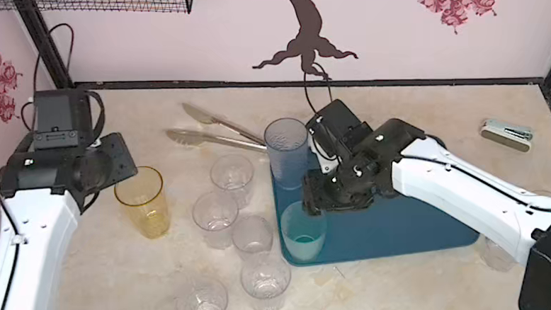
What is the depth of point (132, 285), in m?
0.92
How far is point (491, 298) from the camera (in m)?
0.92
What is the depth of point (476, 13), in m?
1.16
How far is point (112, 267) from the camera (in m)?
0.95
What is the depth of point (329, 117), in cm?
69.2
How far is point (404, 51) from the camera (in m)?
1.24
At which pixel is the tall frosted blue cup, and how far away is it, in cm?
(287, 138), 101.2 cm
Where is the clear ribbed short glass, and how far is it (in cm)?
(202, 303), 88.6 cm
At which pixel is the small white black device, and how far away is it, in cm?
(519, 138), 110.9 cm
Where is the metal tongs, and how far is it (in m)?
(222, 131), 1.137 m
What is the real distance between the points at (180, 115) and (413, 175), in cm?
69.8
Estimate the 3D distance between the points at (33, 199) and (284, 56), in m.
0.80
